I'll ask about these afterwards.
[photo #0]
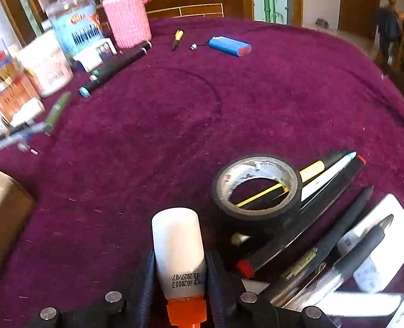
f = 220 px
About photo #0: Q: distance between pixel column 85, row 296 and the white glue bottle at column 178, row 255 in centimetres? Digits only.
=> 8.0
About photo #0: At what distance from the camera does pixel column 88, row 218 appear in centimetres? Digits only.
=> 15.1
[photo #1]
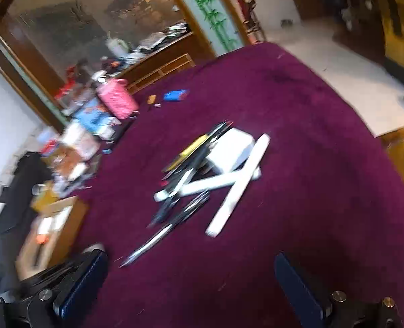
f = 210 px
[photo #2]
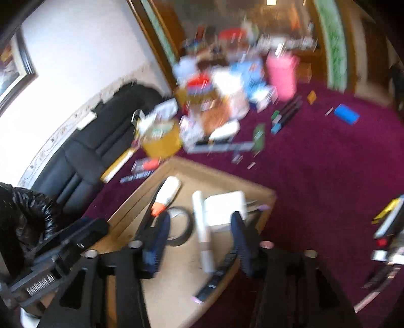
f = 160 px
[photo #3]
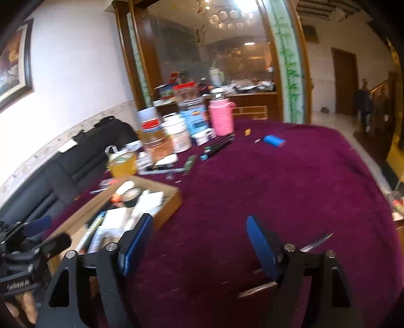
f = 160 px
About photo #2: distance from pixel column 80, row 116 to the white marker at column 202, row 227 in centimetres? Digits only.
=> 142.0
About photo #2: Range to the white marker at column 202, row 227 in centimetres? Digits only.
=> 19.9
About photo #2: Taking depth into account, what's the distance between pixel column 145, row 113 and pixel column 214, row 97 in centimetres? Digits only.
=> 112.0
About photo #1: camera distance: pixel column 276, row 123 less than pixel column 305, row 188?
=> No.
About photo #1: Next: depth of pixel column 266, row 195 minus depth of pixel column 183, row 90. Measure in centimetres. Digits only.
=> -31.5
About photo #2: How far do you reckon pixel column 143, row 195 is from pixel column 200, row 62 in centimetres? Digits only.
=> 127.1
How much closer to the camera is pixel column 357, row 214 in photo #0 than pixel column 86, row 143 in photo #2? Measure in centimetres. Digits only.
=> 78.0
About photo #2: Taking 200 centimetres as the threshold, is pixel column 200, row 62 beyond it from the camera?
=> No.
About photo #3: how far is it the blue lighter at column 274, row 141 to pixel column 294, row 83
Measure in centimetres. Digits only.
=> 99.6
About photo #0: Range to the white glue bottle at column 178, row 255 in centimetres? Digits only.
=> 10.0
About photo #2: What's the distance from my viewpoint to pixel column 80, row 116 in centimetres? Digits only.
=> 97.9
